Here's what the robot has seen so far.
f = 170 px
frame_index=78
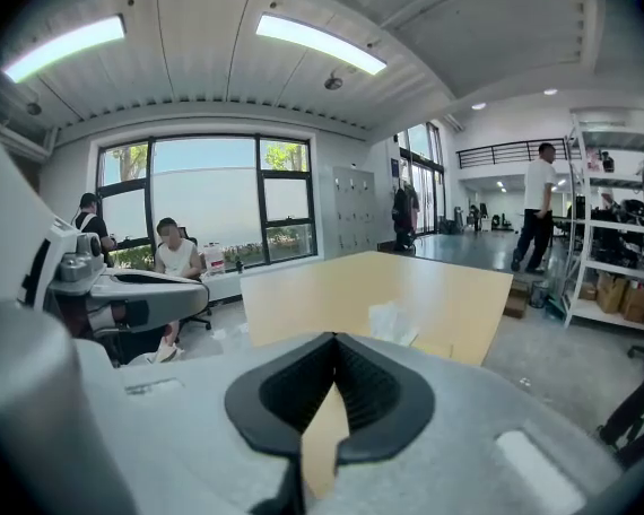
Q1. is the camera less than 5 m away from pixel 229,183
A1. Yes.

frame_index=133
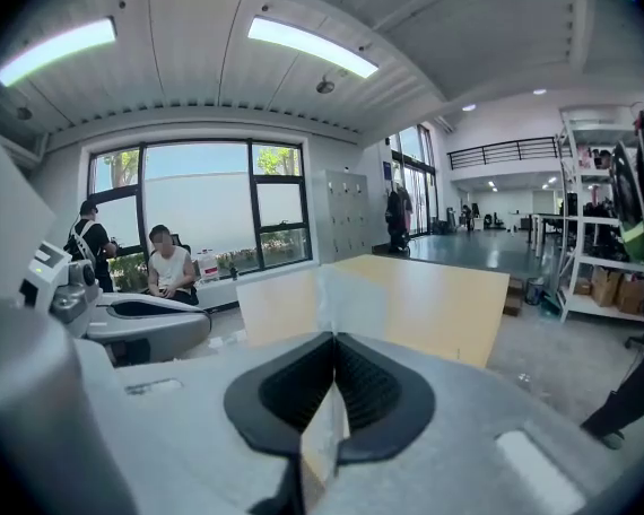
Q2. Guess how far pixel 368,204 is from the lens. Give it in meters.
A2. ~2.69 m.

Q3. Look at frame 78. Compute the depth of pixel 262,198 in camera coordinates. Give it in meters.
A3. ~2.45 m.

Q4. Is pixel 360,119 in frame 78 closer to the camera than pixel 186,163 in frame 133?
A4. No.

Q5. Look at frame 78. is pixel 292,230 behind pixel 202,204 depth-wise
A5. Yes.

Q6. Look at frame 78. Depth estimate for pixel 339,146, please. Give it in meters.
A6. ~2.63 m.

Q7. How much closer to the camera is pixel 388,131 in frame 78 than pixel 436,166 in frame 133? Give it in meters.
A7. 1.52 m.

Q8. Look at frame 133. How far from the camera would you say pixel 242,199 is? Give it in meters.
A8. ~2.34 m.

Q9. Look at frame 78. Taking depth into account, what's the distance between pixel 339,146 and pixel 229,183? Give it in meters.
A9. ~1.91 m.

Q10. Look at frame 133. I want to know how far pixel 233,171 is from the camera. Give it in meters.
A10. ~2.20 m.

